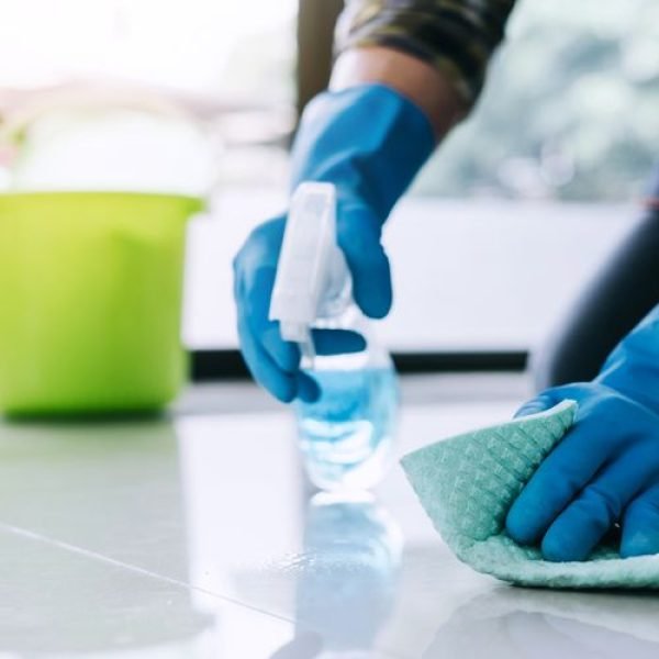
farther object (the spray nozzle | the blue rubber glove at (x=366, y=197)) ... The blue rubber glove.
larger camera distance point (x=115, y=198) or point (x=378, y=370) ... Point (x=115, y=198).
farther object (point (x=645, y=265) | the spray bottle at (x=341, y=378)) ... Point (x=645, y=265).
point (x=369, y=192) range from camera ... 1.3 m.
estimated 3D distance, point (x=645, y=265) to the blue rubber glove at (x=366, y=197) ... 0.4 m.
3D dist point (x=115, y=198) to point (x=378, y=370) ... 0.6 m.
